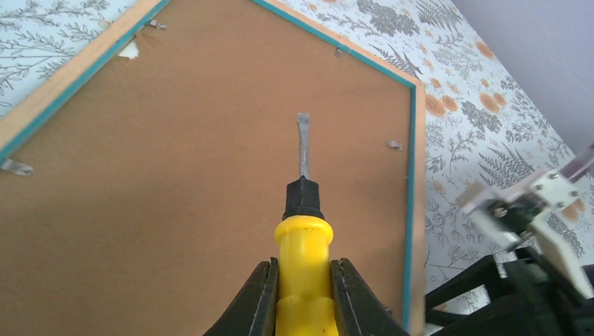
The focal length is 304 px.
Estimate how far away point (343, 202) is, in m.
0.279
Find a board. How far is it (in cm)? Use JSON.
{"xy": [211, 161], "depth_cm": 24.7}
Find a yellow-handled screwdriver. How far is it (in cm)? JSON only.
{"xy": [302, 256], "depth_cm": 8.7}
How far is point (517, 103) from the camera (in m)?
0.548
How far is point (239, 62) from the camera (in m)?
0.312
